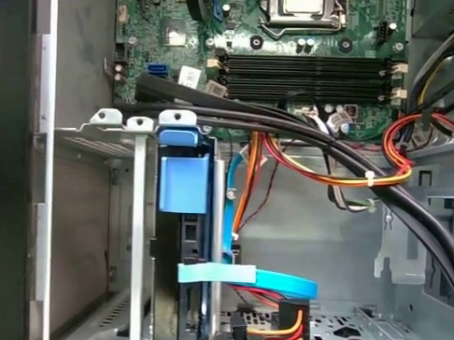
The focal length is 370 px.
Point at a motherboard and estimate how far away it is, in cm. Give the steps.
Position in the image: (305, 39)
Opposite edges: (115, 57), (404, 57)
Apparent span = 404 − 115 = 289 px
Physical span ≈ 24.4 cm
Depth = focal length × physical span ÷ apparent span = 370 × 24.4 ÷ 289 = 31.2 cm
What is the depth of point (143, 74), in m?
0.254
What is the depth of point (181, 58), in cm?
31.3
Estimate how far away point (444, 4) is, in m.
0.269
